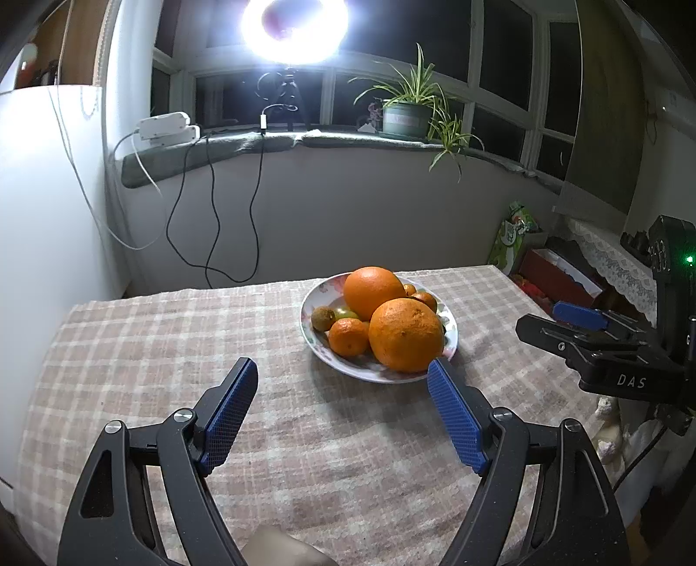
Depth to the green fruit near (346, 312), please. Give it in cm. roughly 28.9 cm
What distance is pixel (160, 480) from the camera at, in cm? roughly 13.9 cm
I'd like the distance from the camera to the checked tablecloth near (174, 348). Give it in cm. roughly 26.2 cm
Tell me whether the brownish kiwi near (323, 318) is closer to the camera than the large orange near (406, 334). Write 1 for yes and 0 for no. 0
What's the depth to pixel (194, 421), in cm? roughly 7.0 cm
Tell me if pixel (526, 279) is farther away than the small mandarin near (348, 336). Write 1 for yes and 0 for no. 1
